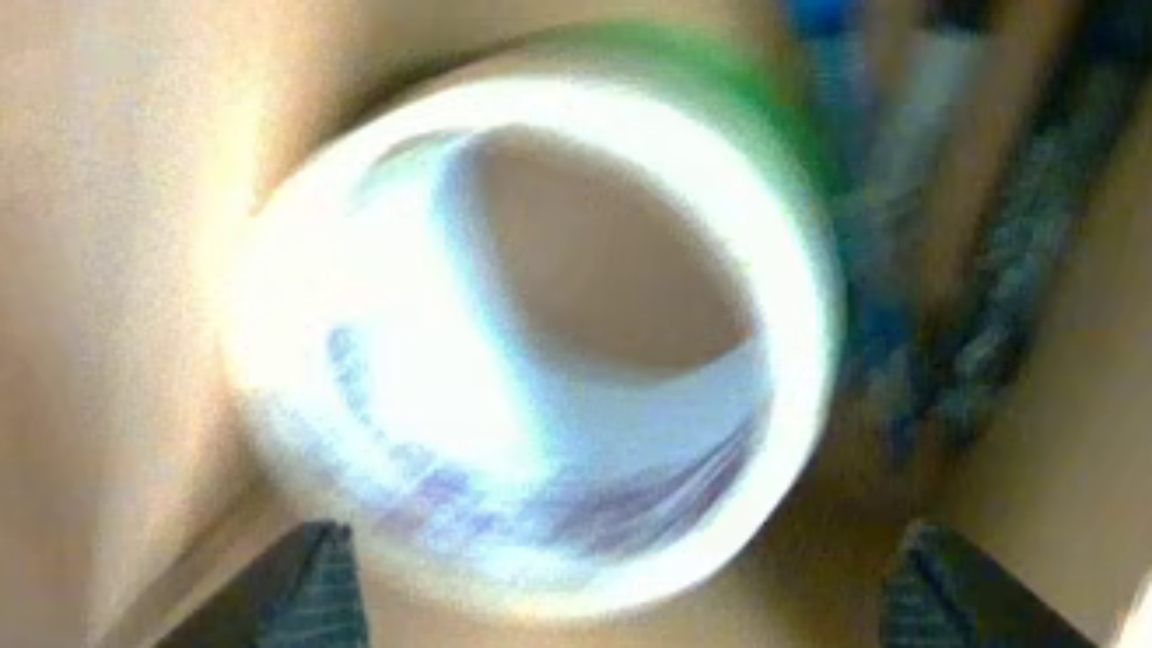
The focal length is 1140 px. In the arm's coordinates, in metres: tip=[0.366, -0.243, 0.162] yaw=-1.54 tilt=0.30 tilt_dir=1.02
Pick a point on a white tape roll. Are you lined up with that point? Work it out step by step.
White tape roll: pixel (551, 478)
Spot straight below the gripper: (778, 250)
Error right in the image ≈ -0.045 m
Error up in the image ≈ -0.062 m
Image right, in the arm's axes = (cos(yaw), sin(yaw)) = (cos(-1.54), sin(-1.54)) = (0.031, -1.000)
Image up, in the arm's axes = (-sin(yaw), cos(yaw)) = (1.000, 0.031)
Move = error right × image right + error up × image up = -0.045 × (0.031, -1.000) + (-0.062) × (1.000, 0.031) = (-0.063, 0.043) m
Goal = tip + move = (0.366, -0.243) + (-0.063, 0.043) = (0.303, -0.200) m
Distance to move = √((-0.063)² + 0.043²) = 0.076 m
Lined up (within 0.02 m)? 0.076 ≥ 0.02, so no
